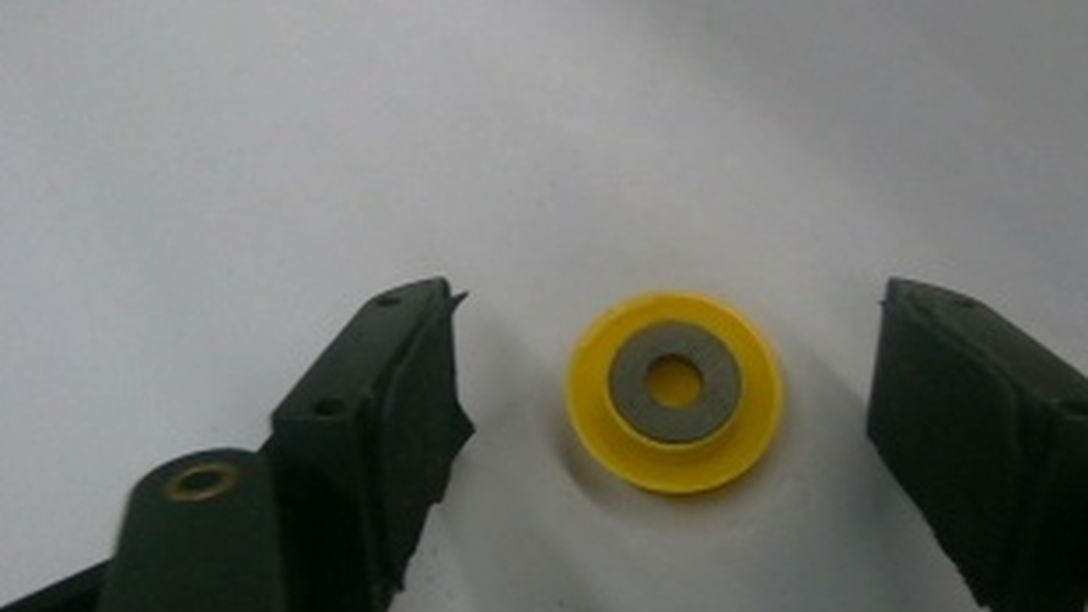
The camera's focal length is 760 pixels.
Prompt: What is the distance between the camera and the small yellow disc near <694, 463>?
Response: 3.9 in.

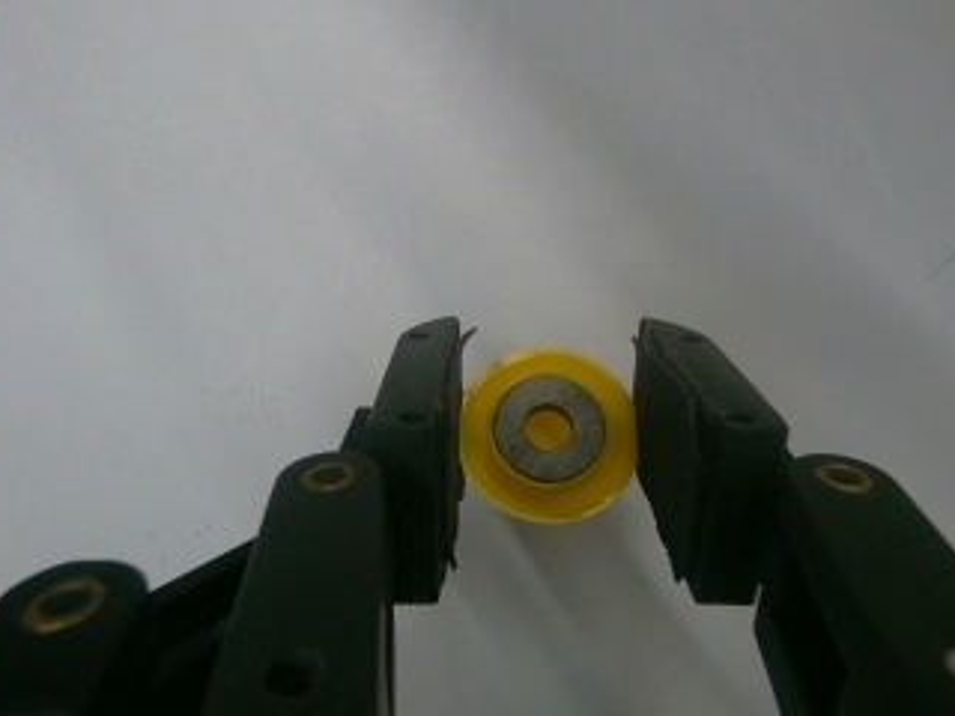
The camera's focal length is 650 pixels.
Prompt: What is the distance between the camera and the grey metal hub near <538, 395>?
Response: 3.5 in.

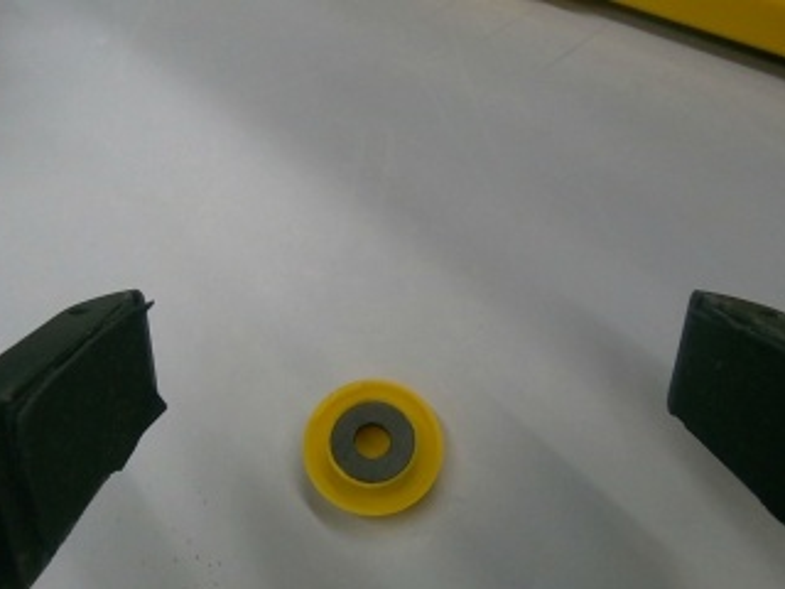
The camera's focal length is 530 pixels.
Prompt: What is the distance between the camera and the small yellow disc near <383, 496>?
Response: 4.2 in.

